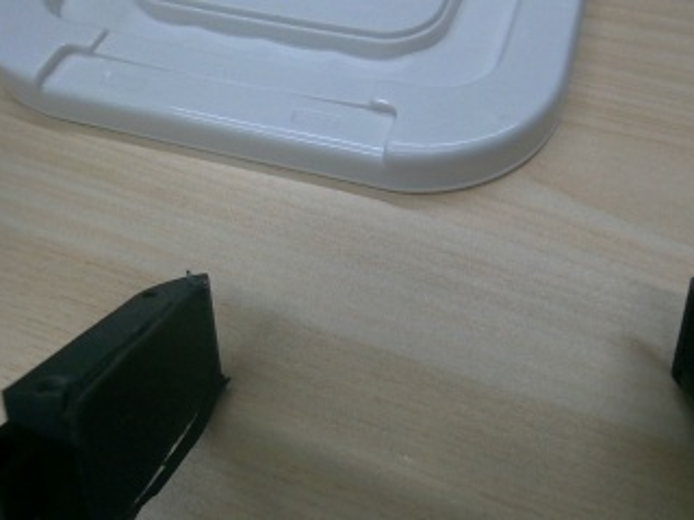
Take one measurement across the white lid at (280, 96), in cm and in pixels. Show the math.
True size ≈ 14.5 cm
Edges: (16, 96), (560, 96)
Apparent size = 560 − 16 = 544 px
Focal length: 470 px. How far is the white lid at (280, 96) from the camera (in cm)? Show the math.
Distance from the camera = focal length × true size ÷ apparent size = 470 × 14.5 ÷ 544 = 12.5 cm
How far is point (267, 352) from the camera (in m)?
0.099
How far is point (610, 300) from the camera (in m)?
0.104
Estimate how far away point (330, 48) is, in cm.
13.1
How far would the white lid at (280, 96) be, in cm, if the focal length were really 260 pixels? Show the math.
Distance from the camera = focal length × true size ÷ apparent size = 260 × 14.5 ÷ 544 = 6.9 cm
